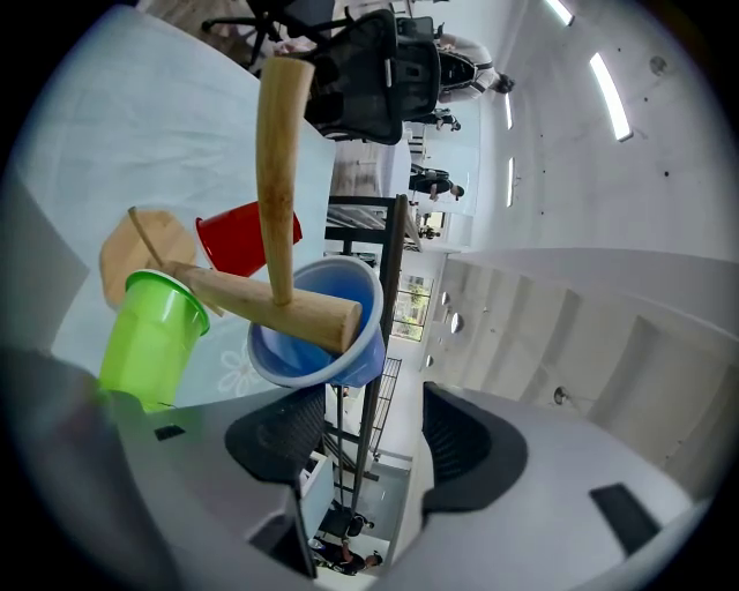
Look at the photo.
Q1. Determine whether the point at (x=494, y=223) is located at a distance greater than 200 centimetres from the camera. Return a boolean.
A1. True

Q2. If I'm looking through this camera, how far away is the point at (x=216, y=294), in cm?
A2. It's roughly 8.4 centimetres from the lens.

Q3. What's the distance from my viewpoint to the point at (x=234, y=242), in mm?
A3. I'd say 114 millimetres.

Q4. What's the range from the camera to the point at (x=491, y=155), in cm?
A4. About 364.5 centimetres from the camera.

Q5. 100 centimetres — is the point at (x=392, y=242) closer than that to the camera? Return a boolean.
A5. True

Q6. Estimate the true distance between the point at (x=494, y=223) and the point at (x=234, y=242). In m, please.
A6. Best guess: 5.628 metres.

